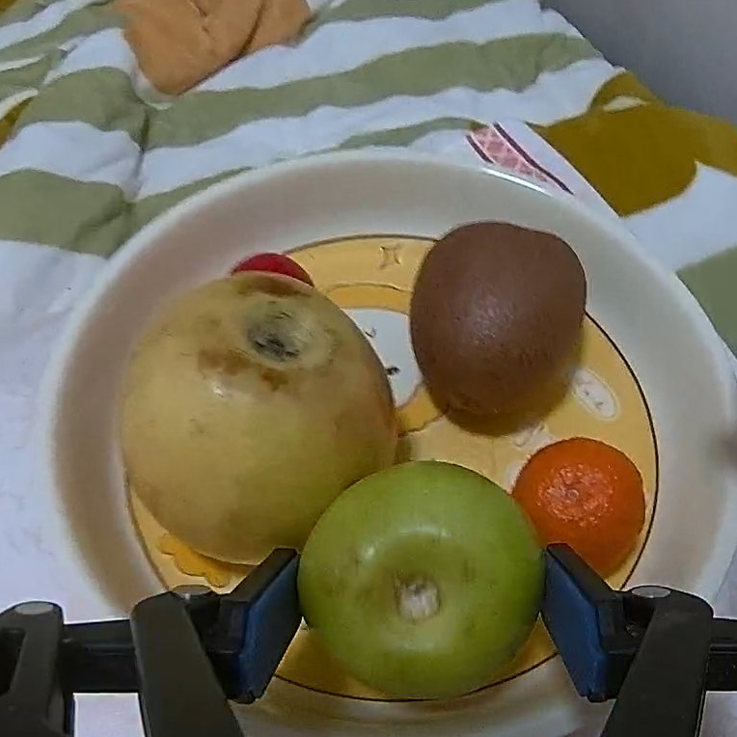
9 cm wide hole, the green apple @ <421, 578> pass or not yes
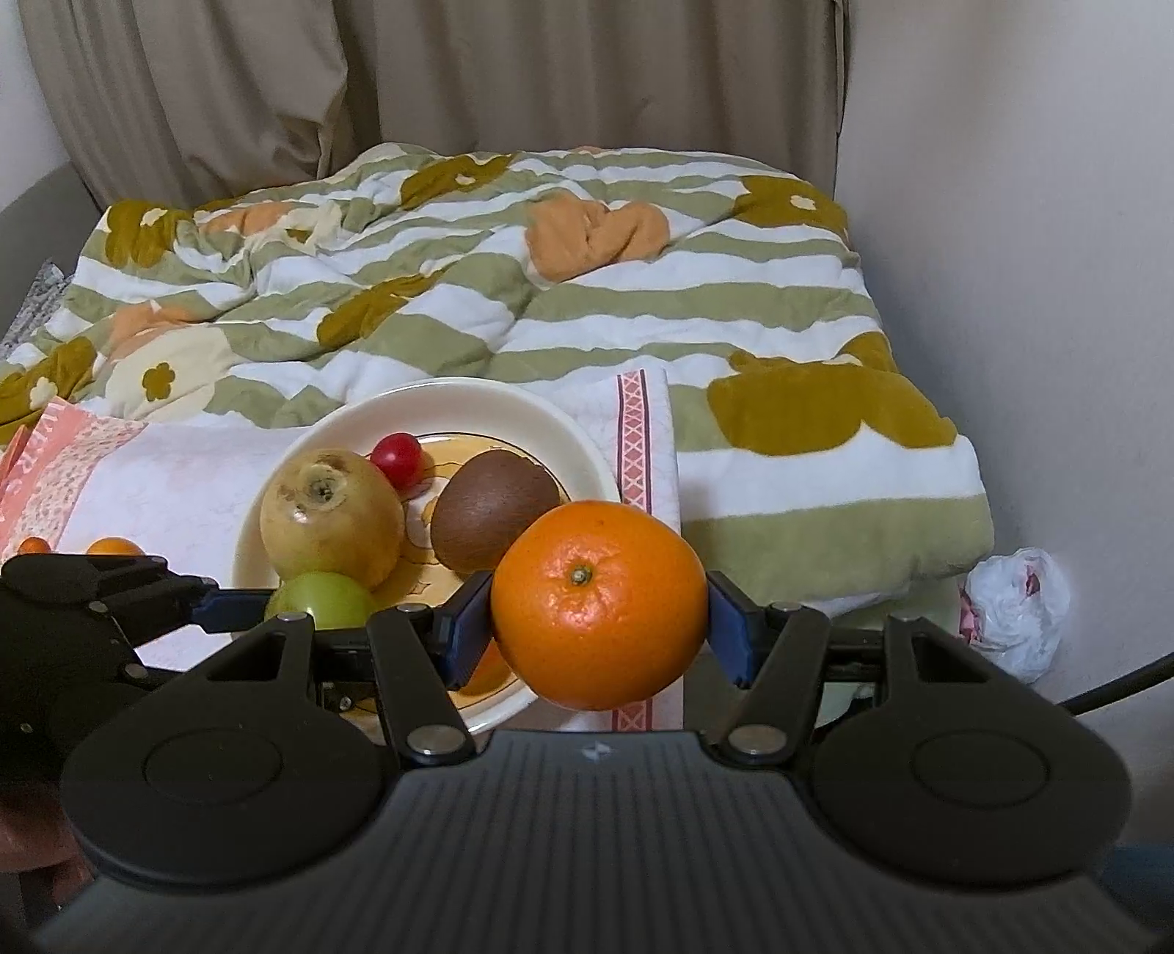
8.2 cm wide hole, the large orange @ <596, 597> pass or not yes
